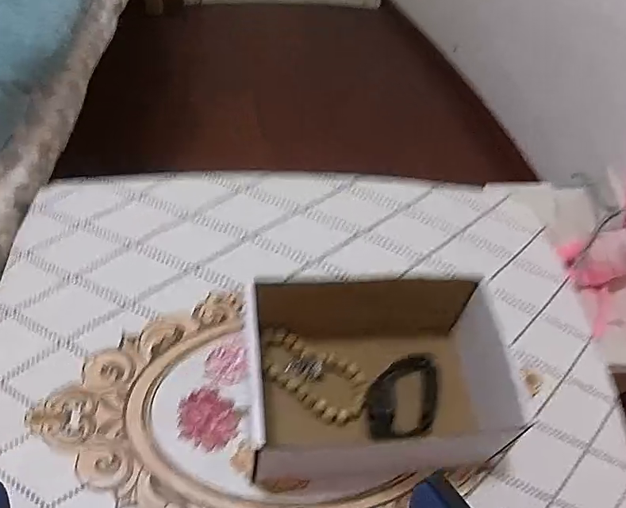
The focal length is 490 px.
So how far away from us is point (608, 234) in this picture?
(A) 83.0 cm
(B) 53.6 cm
A
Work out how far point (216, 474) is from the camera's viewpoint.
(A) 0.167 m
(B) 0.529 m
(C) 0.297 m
C
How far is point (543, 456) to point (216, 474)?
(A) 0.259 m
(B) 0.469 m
A
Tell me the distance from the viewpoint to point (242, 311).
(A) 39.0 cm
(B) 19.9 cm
A
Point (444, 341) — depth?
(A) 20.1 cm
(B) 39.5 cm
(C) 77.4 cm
B
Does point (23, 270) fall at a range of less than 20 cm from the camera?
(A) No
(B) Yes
A
